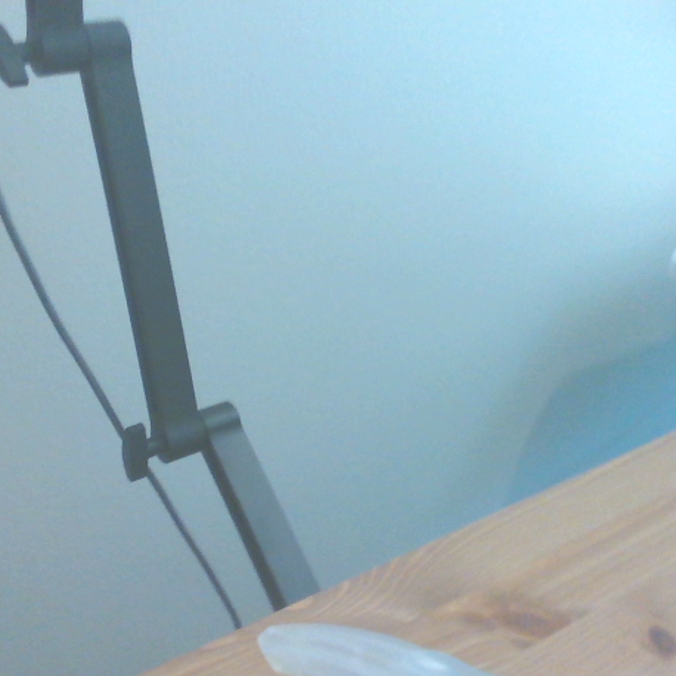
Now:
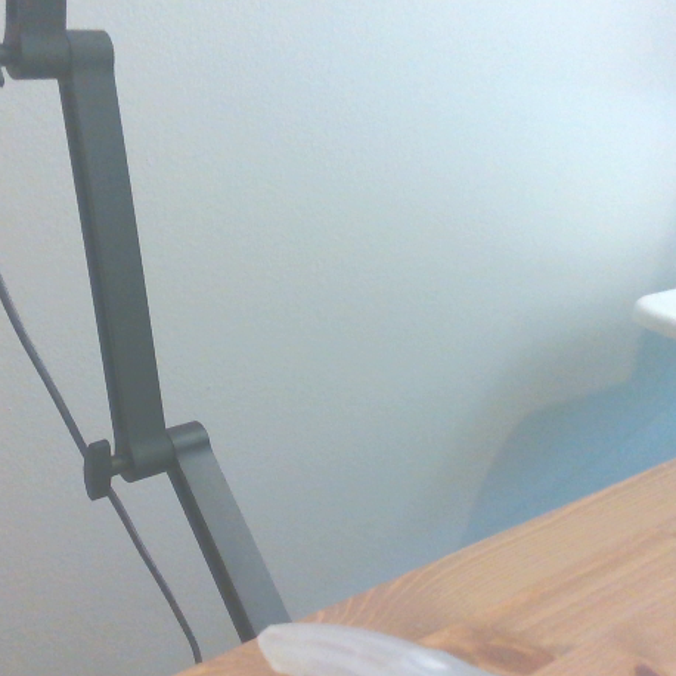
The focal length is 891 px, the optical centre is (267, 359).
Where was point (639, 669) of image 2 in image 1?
[653, 630]
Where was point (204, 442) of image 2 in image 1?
[235, 421]
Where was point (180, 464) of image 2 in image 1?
[213, 444]
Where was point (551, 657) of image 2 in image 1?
[567, 621]
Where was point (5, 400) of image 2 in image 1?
[45, 385]
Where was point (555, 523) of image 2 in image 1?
[578, 490]
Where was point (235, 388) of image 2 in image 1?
[266, 365]
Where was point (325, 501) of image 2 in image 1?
[359, 471]
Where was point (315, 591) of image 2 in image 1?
[352, 558]
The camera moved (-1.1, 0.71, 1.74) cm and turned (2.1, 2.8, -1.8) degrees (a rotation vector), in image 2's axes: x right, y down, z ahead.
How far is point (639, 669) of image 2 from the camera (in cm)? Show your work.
Match in image 1: (653, 630)
Lens distortion: small
Without the rotation = (653, 630) rotated by (-2.1, -2.8, 1.8) degrees = (598, 672)
Disparity in x = 598 - 639 = -41 px
Pixels from centre = 598 - 267 = 331 px
Depth = (focal length × move right - pixels from centre × move ahead) / disparity = (891 × (-1.1) - 331 × 1.74) / (-41) = (-980.1 - 575.94) / (-41) = -1556.04 / (-41) = 38.0 cm
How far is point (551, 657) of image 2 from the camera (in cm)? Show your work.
Match in image 1: (567, 621)
Lens distortion: small
Without the rotation = (567, 621) rotated by (-2.1, -2.8, 1.8) degrees = (514, 661)
Disparity in x = 514 - 551 = -37 px
Pixels from centre = 514 - 267 = 247 px
Depth = (focal length × move right - pixels from centre × move ahead) / disparity = (891 × (-1.1) - 247 × 1.74) / (-37) = (-980.1 - 429.78) / (-37) = -1409.88 / (-37) = 38.1 cm
